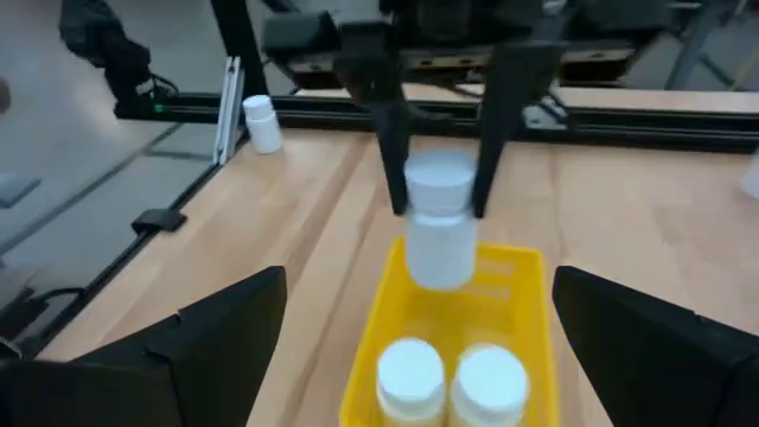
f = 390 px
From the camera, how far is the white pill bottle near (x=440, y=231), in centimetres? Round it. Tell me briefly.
The white pill bottle near (x=440, y=231) lies at roughly 18 centimetres from the camera.
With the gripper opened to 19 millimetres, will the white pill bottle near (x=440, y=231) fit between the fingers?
no
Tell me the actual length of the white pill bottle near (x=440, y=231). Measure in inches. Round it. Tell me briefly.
From one end to the other, the white pill bottle near (x=440, y=231) is roughly 3 inches.
